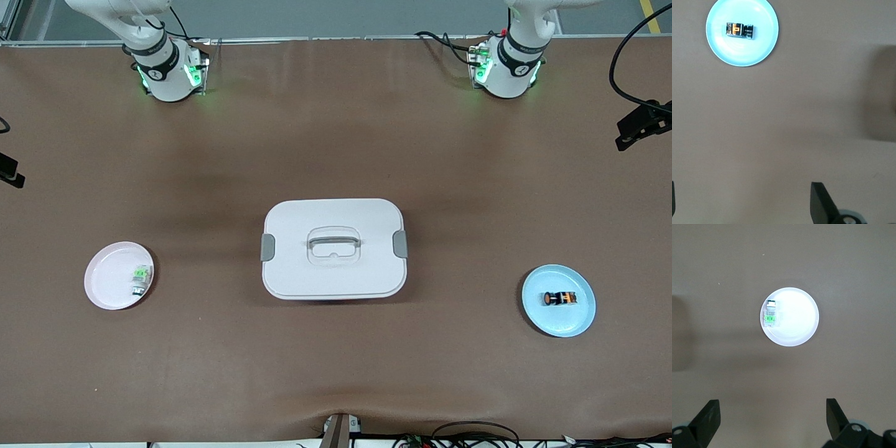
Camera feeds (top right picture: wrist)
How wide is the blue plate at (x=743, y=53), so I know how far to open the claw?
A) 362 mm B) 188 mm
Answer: B) 188 mm
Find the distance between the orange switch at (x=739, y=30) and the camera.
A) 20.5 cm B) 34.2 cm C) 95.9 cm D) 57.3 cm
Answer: D) 57.3 cm
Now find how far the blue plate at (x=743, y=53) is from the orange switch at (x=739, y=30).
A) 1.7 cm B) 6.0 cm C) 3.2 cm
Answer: B) 6.0 cm
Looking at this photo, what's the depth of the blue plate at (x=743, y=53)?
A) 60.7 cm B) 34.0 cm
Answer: A) 60.7 cm
